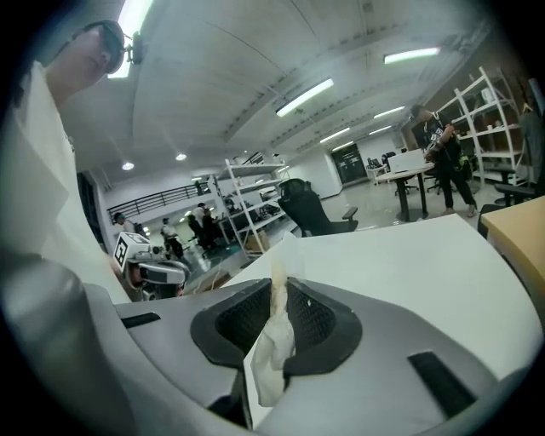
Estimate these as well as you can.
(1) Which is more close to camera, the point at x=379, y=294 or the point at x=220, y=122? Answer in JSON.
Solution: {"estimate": "point at x=379, y=294"}
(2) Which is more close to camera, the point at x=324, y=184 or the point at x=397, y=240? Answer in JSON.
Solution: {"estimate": "point at x=397, y=240"}
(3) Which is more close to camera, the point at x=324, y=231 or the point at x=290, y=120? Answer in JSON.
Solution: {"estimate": "point at x=324, y=231"}
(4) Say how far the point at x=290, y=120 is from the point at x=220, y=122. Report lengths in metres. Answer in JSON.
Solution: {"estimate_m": 1.88}
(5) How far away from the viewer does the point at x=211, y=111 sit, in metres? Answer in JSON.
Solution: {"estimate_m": 1.79}
